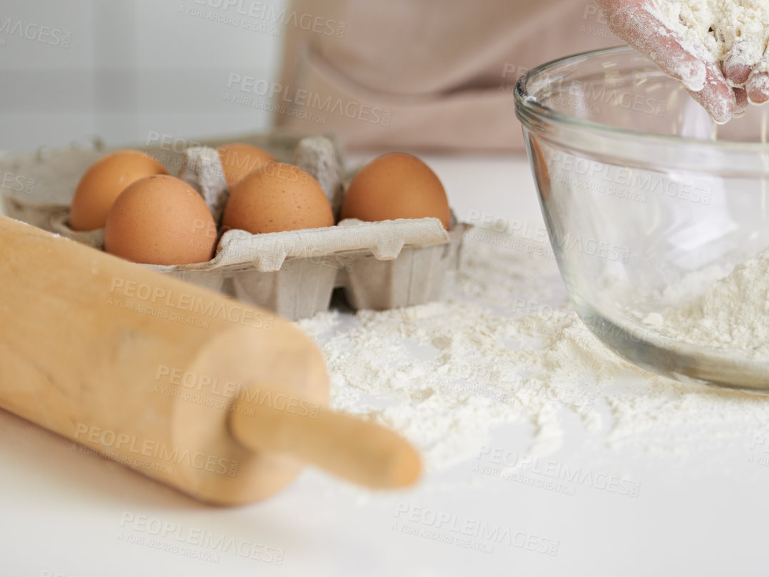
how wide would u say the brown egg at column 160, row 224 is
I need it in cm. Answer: 4 centimetres
